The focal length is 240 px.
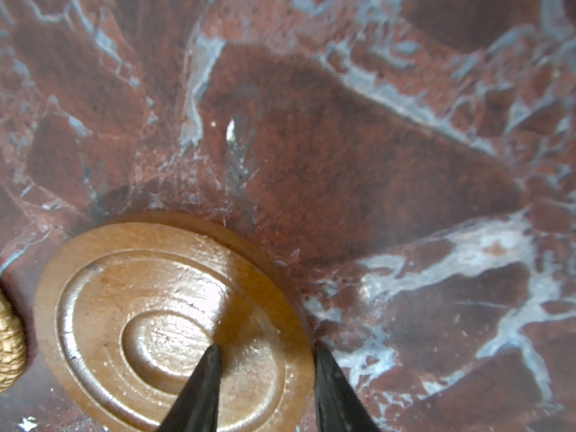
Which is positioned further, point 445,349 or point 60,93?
point 445,349

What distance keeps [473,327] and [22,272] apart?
0.18m

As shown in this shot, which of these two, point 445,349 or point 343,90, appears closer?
point 343,90

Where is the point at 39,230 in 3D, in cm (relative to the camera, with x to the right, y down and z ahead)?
(-9.5, 0.5, 8.4)

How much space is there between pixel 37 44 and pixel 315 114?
8.5 centimetres

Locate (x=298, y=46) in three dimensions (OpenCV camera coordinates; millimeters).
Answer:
(2, -42, 66)

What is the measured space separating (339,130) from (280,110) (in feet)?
0.06

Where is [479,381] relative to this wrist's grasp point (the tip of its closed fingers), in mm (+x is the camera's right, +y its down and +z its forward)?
(83, 8, 7)

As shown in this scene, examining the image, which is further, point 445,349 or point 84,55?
point 445,349

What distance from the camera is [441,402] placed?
0.343 ft

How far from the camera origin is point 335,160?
7.5 cm

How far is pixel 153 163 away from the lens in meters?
0.08

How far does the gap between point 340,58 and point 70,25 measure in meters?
0.08

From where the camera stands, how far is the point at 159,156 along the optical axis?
0.246 ft

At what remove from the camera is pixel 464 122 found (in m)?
0.07

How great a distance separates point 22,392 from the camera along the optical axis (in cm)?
11.5

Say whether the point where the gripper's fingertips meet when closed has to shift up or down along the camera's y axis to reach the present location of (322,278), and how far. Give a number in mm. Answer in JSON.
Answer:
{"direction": "up", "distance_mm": 30}

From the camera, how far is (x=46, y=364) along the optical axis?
0.353 feet

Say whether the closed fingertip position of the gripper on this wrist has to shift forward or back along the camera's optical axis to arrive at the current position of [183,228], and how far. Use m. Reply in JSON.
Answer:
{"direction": "back", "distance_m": 0.021}

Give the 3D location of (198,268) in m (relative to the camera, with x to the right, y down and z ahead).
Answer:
(-0.029, 0.016, 0.075)

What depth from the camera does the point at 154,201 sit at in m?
0.08

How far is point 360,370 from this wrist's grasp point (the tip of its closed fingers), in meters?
0.04

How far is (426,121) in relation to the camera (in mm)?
72

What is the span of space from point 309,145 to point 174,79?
4.3 cm

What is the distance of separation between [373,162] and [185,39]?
0.06 m
